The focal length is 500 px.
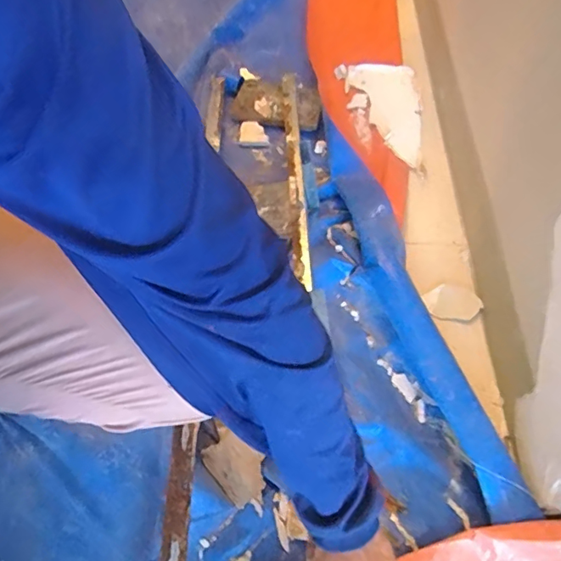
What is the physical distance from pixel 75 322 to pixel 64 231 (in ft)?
0.35

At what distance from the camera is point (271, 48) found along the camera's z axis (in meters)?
1.13

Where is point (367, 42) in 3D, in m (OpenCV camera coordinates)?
(0.213, -0.585, 1.199)

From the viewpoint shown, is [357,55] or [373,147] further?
[357,55]

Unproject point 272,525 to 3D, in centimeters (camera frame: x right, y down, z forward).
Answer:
(-1.0, 31.0, 63.9)

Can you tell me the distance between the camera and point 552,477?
1.953 ft

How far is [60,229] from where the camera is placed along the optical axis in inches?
11.73

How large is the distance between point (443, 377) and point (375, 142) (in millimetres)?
508

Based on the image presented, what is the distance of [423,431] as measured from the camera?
70.4 centimetres

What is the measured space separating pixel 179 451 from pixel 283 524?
164mm

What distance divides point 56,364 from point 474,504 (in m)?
0.54

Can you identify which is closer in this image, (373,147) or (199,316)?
(199,316)

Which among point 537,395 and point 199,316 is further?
point 537,395

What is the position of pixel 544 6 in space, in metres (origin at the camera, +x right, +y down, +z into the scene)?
(0.343, -0.356, 0.625)

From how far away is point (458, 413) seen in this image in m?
0.63

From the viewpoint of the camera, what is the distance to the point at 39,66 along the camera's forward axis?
0.20 metres

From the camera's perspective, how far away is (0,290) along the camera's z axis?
0.39 m

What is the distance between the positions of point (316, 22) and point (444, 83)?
0.53 metres

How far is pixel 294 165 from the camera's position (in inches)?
34.21

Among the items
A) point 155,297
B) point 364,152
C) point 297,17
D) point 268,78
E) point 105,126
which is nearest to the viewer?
point 105,126

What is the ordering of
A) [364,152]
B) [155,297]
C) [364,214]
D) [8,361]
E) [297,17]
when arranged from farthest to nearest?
[297,17] → [364,152] → [364,214] → [8,361] → [155,297]

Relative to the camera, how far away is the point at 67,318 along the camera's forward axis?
15.04 inches

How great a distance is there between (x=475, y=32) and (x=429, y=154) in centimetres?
23.3
